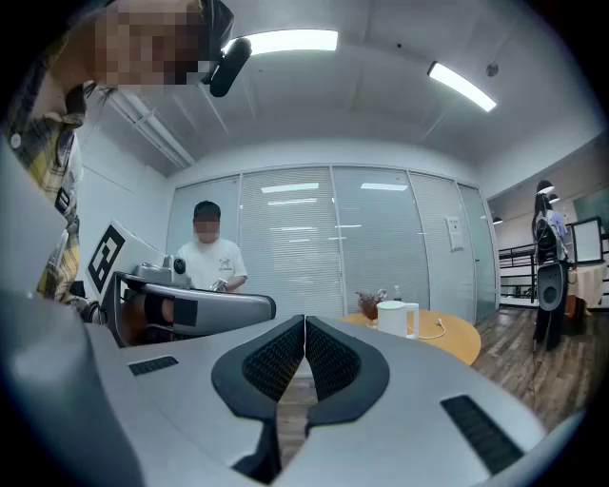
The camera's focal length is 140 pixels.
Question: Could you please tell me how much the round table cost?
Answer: Sorry, the photo can't show that.

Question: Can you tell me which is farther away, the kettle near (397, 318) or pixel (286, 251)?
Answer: pixel (286, 251)

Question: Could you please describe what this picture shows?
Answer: A wide-angle view from behind a dark-tipped gripper shows an indoor room with two people on the left, a wooden table holding a white container with a handle, and glass partitions in the background.

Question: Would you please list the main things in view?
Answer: Gripper, two people, table, white container, glass partitions, ceiling lights.

